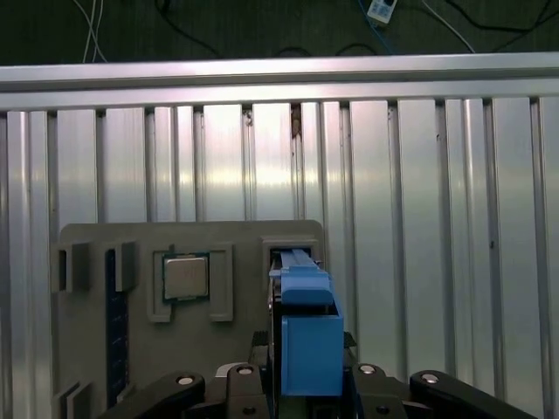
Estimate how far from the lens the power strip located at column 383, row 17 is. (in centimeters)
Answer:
The camera is 112.5 centimeters from the power strip located at column 383, row 17.
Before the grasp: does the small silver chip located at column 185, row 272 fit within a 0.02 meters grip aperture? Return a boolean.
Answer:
false
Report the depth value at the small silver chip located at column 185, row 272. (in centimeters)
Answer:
The small silver chip located at column 185, row 272 sits about 26.1 centimeters away.
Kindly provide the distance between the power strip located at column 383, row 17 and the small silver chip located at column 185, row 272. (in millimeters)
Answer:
It comes to 1180 millimeters.
